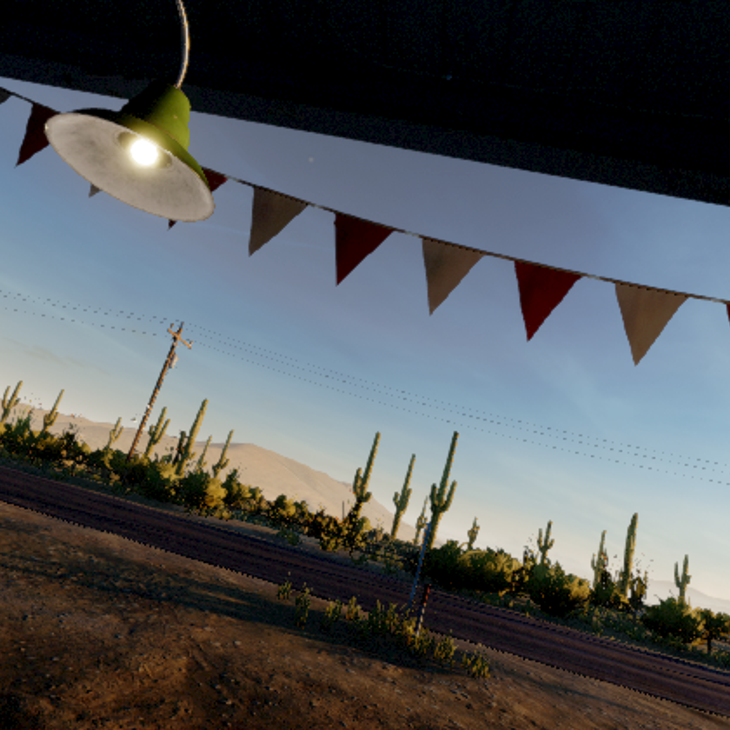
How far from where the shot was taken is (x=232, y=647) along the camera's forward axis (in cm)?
609

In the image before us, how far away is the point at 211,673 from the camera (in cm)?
520

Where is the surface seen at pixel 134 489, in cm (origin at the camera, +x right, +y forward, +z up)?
(-950, 2340, -518)

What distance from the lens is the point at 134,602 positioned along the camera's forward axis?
271 inches

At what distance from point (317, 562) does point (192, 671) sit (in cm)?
1176

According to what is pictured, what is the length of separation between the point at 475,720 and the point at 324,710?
1.88 m

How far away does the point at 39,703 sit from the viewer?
12.5 feet

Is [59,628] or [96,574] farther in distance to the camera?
[96,574]

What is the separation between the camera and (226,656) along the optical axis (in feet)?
19.0

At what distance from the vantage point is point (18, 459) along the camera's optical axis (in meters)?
25.2

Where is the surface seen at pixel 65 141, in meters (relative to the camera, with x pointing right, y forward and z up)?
(-0.92, 1.75, 0.69)

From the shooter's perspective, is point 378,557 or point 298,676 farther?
point 378,557

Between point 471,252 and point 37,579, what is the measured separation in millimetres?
6724

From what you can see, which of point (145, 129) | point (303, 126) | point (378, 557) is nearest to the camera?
point (145, 129)

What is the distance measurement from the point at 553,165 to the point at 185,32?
209cm

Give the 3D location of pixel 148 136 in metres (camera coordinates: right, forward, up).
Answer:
(-0.59, 1.56, 0.63)

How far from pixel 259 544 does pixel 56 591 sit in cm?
1106

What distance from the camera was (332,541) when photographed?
21.6m

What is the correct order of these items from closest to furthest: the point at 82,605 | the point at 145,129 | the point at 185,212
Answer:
the point at 145,129 → the point at 185,212 → the point at 82,605

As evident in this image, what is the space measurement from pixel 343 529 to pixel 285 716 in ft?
93.7

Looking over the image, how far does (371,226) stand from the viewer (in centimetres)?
301

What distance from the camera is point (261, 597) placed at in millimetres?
9102

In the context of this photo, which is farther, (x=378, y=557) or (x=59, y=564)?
(x=378, y=557)
